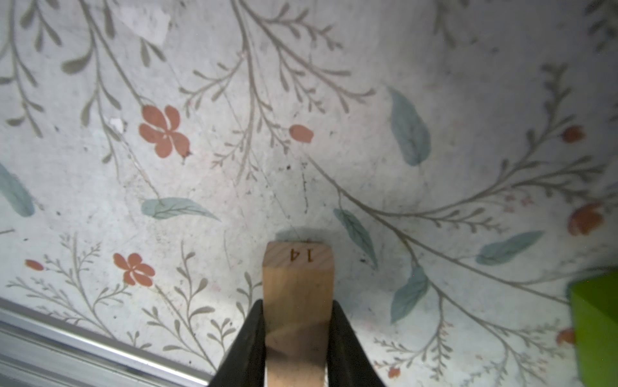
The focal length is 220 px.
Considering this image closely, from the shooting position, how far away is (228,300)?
10.2 centimetres

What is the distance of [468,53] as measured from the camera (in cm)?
6.4

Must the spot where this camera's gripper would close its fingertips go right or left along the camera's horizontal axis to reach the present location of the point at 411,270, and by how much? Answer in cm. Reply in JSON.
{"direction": "right", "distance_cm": 4.8}

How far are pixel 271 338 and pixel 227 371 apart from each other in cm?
2.5

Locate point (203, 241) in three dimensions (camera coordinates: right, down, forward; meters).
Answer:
(-0.040, 0.021, 0.092)

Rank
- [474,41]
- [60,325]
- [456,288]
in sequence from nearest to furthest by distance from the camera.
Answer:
[474,41], [456,288], [60,325]

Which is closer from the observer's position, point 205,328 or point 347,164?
point 347,164

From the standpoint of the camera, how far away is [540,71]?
2.53 inches

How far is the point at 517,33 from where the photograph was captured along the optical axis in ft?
0.20

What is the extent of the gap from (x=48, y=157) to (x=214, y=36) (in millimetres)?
80

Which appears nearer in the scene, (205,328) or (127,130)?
(127,130)

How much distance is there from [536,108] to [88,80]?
14.6 centimetres

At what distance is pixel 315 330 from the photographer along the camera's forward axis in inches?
3.22

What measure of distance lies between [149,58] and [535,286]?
16.6 cm

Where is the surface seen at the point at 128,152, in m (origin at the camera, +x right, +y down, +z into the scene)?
(-0.063, -0.013, 0.081)

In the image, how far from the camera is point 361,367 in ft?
0.20

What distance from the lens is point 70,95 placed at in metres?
0.07

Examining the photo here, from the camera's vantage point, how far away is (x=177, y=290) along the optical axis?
10.2 cm

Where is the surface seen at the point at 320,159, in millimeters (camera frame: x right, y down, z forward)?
(8, -10, 77)

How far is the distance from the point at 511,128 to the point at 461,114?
1.7 cm

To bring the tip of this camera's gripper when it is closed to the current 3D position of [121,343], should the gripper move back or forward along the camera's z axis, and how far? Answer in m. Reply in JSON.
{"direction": "forward", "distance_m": 0.024}

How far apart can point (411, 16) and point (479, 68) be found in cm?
2.5

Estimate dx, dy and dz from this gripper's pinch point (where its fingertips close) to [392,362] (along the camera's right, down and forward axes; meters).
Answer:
(0.049, 0.031, 0.014)

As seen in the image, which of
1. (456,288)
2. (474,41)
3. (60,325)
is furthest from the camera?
(60,325)

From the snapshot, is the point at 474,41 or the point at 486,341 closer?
the point at 474,41

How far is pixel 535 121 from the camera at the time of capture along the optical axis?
0.226 feet

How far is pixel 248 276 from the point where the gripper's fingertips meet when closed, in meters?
0.03
